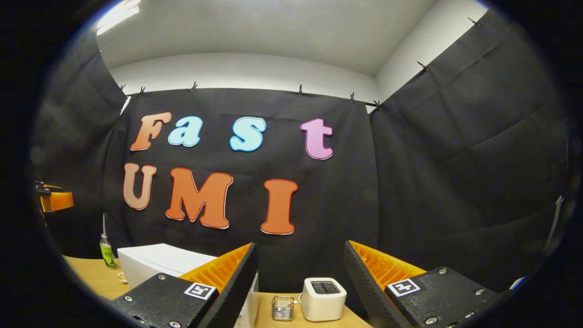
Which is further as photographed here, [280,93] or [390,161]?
[280,93]

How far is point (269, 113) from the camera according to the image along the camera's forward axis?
97.2 cm

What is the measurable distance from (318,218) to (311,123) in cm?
57.2

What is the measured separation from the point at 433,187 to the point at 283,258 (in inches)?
29.76

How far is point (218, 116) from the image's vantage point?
36.40 inches

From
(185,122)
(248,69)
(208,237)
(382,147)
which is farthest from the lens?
(248,69)

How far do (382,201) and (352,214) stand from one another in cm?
19.9

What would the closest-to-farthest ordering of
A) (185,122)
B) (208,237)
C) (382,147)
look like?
1. (208,237)
2. (185,122)
3. (382,147)

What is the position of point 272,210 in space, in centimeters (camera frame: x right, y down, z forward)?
(-8.5, 23.6, 77.9)

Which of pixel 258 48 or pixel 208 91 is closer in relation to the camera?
pixel 208 91

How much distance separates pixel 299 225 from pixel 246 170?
0.379 m

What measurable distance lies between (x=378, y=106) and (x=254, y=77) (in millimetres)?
1346

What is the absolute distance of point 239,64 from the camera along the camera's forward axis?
1.790 meters

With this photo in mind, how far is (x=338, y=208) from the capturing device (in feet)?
2.678

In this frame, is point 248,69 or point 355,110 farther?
point 248,69

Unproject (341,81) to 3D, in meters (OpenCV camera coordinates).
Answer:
(0.625, -1.184, 1.985)

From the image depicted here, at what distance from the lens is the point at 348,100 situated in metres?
1.119

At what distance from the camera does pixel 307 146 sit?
3.000 feet

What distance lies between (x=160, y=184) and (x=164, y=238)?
314mm

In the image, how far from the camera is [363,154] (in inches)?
36.56

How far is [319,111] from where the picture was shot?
1031mm

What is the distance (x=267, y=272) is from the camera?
670 millimetres

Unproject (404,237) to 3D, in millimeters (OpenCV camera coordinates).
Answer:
(505, 380, 632)
